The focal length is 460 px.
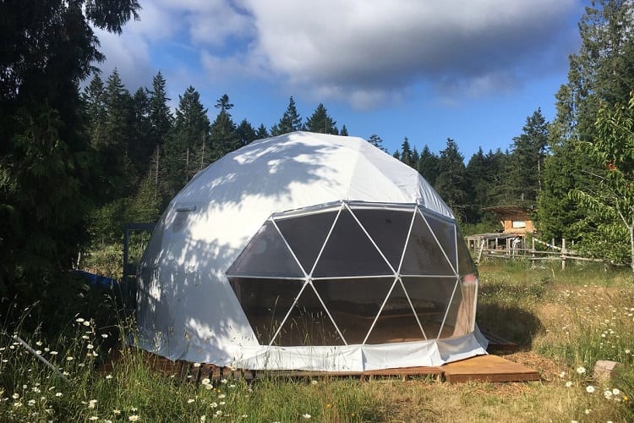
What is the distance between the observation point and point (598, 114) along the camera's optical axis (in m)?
9.50

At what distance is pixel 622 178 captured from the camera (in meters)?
9.60

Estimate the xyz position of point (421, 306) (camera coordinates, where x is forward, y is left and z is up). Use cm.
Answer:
(650, -149, -135)

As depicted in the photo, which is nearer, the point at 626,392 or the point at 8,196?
the point at 626,392

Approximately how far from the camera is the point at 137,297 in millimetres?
8117

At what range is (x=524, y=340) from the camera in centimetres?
800

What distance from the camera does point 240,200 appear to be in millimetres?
7031

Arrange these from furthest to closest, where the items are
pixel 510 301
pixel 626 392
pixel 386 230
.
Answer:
pixel 510 301 > pixel 386 230 > pixel 626 392

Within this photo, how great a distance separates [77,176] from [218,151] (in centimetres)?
3727

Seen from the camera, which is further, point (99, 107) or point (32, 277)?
point (99, 107)

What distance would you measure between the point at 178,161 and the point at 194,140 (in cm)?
560

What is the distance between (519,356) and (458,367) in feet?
5.02

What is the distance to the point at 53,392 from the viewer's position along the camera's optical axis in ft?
13.2

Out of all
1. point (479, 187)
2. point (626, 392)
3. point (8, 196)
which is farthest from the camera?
point (479, 187)

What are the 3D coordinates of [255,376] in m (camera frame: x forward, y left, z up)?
(5.43, 0.73, -1.96)

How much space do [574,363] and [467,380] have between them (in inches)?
56.9

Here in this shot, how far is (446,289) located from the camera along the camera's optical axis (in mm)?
6859

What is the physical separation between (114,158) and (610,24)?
3194cm

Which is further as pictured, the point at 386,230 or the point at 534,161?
the point at 534,161

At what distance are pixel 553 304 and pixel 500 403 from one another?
5.69 metres

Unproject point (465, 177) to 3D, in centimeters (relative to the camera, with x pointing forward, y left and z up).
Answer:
(5512, -1789, 413)

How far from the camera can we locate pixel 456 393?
542cm

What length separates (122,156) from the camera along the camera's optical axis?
7.19 m
